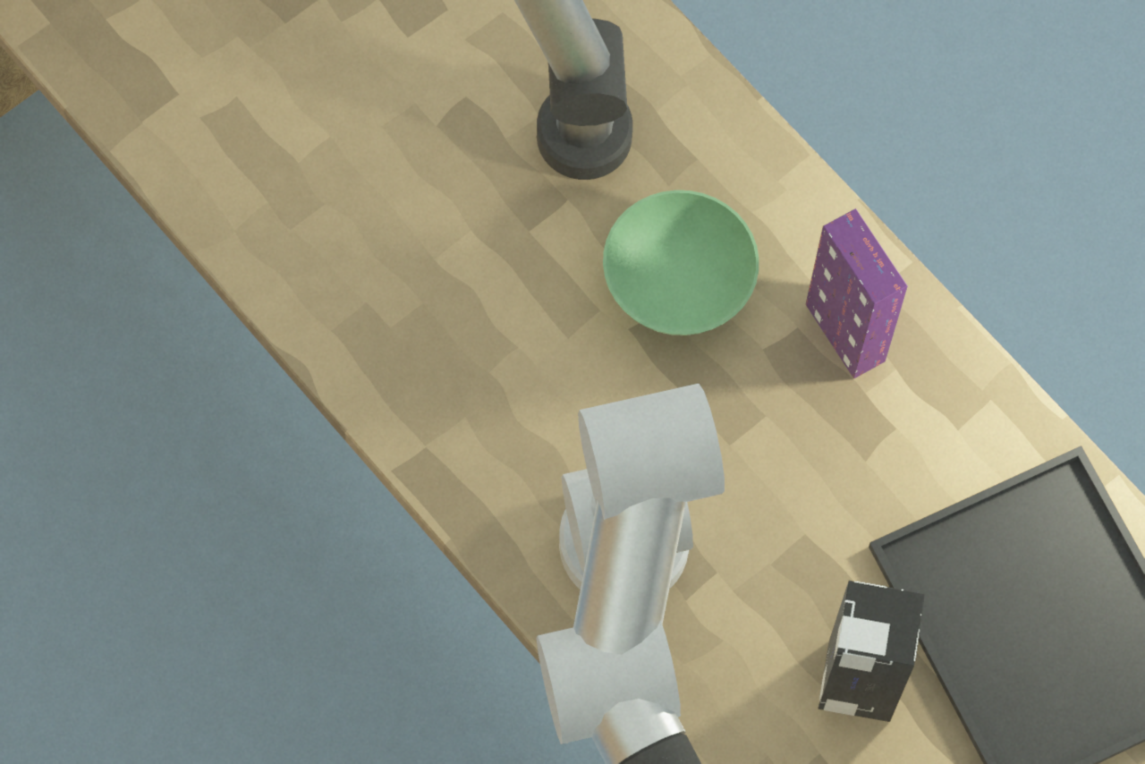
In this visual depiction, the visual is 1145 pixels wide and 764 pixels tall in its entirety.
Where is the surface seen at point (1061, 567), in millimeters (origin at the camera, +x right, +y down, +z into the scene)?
(454, 173, 2951)

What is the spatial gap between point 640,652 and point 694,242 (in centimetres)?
60.5

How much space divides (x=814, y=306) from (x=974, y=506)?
0.243m

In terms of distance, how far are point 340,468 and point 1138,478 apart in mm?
947

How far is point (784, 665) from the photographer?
291.8cm

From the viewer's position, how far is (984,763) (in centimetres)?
288.4

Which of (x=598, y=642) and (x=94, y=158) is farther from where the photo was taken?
(x=94, y=158)

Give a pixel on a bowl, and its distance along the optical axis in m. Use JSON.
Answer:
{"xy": [681, 262], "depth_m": 3.052}

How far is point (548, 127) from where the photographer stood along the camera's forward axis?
3.066 m

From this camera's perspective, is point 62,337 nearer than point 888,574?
No

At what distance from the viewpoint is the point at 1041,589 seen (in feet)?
9.655

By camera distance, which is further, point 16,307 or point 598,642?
point 16,307

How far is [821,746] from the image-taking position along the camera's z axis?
2.891m

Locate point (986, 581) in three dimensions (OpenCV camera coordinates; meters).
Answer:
(0.384, 0.185, 2.945)

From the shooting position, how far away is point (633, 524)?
2551 mm

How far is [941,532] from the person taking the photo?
9.715 feet

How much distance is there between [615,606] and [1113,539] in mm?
616

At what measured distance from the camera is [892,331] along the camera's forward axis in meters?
2.944
